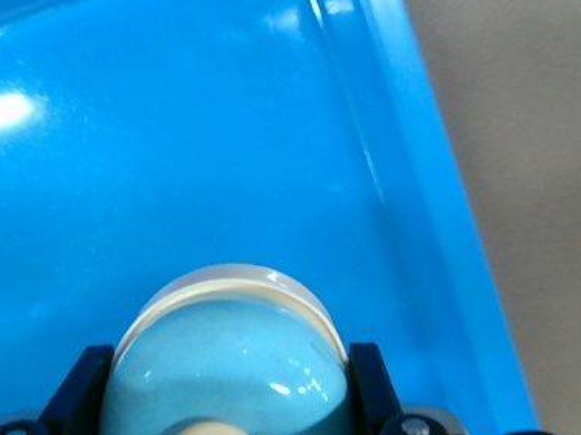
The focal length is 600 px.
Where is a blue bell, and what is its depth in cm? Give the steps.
Position in the image: (227, 395)
Edges: (105, 391), (349, 391)
Span in the image = 349 − 105 = 244 px
Real span ≈ 5.3 cm
Depth = focal length × real span ÷ span in the image = 600 × 5.3 ÷ 244 = 13.0 cm
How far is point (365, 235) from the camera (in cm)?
23.4
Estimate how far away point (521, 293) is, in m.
0.239
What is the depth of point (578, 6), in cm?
22.8
